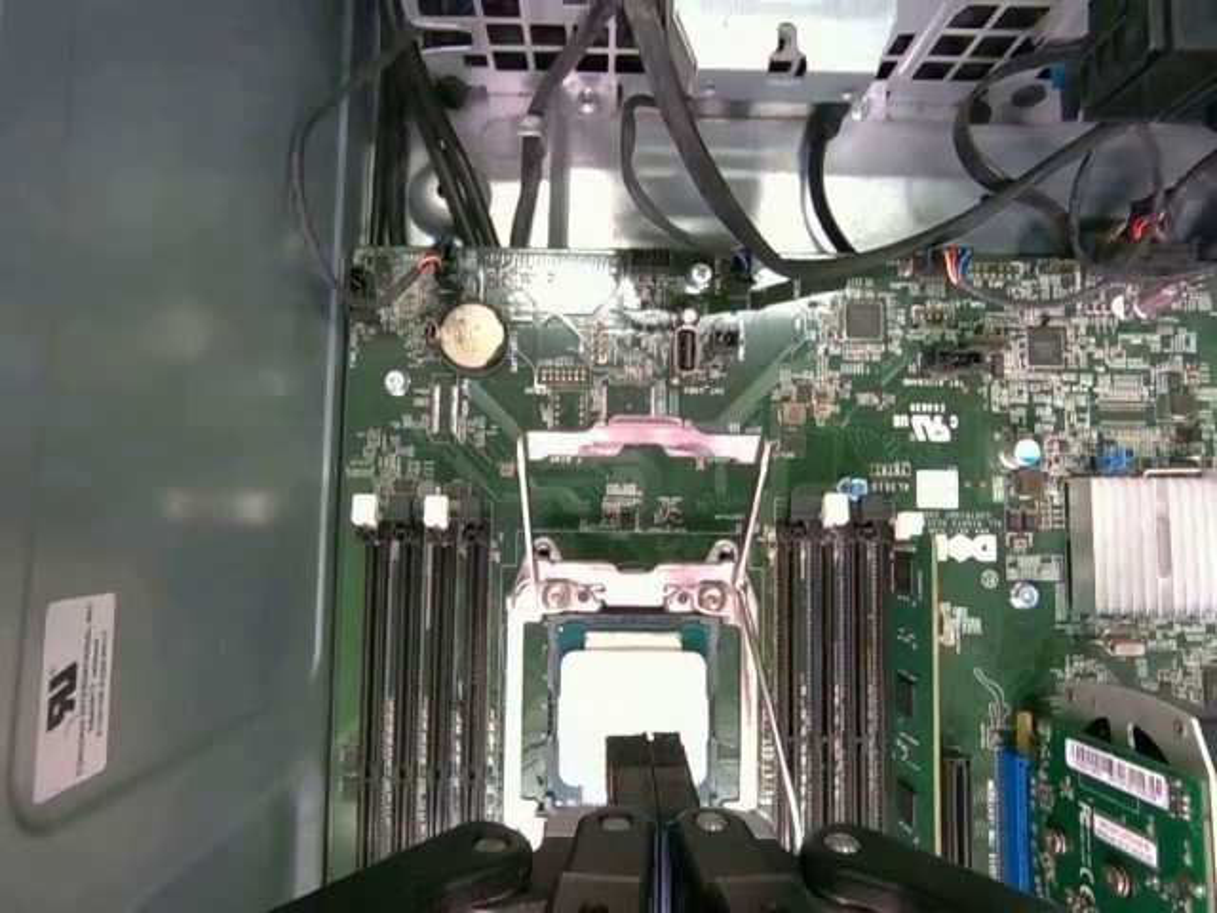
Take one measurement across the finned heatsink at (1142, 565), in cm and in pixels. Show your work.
Physical span ~ 4.2 cm
Edge pixels: (1142, 478), (1142, 617)
Span in pixels = 617 - 478 = 139 px
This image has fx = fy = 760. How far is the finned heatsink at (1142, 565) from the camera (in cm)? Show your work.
Distance from the camera = focal length * physical span / span in pixels = 760 * 4.2 / 139 = 23.0 cm
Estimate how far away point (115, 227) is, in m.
0.130
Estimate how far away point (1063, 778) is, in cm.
20.1
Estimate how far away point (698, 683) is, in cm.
22.0
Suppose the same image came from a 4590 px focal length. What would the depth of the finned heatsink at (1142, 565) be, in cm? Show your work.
Distance from the camera = focal length * physical span / span in pixels = 4590 * 4.2 / 139 = 138.7 cm
